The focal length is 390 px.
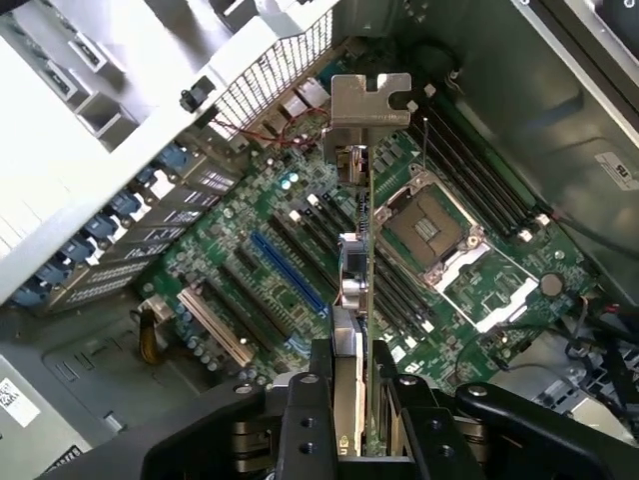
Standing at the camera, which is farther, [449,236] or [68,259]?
[449,236]

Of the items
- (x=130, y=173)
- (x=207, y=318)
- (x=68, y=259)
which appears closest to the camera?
(x=130, y=173)

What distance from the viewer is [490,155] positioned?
0.346m

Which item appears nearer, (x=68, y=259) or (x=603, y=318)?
(x=68, y=259)

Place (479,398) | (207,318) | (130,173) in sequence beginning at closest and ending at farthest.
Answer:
1. (479,398)
2. (130,173)
3. (207,318)

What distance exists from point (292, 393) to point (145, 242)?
232 millimetres

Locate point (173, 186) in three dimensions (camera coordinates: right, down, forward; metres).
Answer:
(-0.091, -0.036, 0.244)

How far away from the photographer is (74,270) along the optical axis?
0.244 metres

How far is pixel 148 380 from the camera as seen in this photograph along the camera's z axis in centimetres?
29.4

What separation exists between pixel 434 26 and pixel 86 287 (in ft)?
1.010

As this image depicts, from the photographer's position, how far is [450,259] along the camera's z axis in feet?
1.132

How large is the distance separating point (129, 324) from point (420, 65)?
0.333m

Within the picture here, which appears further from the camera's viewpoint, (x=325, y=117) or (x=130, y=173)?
(x=325, y=117)

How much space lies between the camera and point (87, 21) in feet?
1.177

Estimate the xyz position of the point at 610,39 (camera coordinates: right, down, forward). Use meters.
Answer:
(0.146, -0.102, 0.194)

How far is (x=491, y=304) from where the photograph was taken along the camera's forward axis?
352mm

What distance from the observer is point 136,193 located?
241 millimetres

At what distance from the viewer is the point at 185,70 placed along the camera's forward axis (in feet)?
1.185

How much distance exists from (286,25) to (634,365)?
1.273ft

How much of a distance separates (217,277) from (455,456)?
0.306m

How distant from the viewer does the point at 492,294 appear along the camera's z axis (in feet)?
1.155

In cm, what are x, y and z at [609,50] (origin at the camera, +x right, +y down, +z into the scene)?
(14.5, -9.7, 19.4)

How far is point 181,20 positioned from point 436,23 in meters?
0.231
